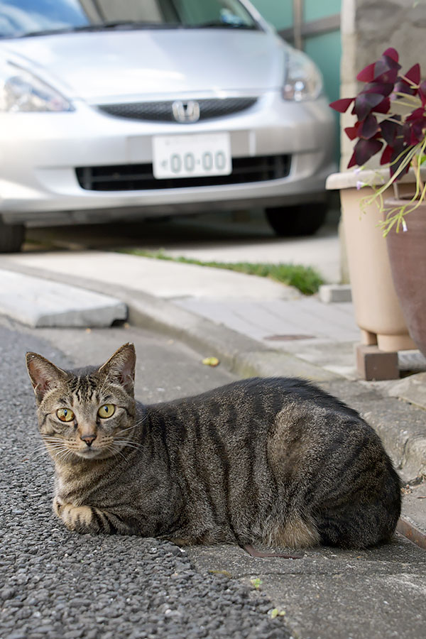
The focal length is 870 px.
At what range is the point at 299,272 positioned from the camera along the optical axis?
5770 mm

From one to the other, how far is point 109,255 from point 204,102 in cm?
145

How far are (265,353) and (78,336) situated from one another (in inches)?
52.8

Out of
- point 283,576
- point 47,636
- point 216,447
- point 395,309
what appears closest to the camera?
point 47,636

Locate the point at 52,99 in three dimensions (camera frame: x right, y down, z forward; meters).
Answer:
(-1.22, -1.67, 6.60)

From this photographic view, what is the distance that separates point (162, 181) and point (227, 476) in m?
4.57

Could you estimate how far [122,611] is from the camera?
1.96 m

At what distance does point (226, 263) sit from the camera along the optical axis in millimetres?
6422

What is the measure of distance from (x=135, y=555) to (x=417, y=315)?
1401mm

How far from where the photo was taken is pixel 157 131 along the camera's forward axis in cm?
664

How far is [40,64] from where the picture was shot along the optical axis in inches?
263

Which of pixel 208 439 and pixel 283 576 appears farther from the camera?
pixel 208 439

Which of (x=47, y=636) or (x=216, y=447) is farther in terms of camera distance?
(x=216, y=447)

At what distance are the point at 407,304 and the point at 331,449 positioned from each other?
0.86 meters

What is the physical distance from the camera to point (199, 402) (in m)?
2.78

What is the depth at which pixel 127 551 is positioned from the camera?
2.35 m

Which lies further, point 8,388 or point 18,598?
point 8,388

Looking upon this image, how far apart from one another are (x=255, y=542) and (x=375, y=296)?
137 centimetres

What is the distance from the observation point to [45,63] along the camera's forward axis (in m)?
6.71

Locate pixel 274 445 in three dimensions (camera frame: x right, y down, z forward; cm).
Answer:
(18, 38, 260)

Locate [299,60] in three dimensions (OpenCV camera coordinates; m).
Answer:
(0.72, -2.13, 7.14)

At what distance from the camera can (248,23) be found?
7727 mm

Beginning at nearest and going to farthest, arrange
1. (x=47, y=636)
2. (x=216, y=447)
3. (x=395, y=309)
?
(x=47, y=636) → (x=216, y=447) → (x=395, y=309)
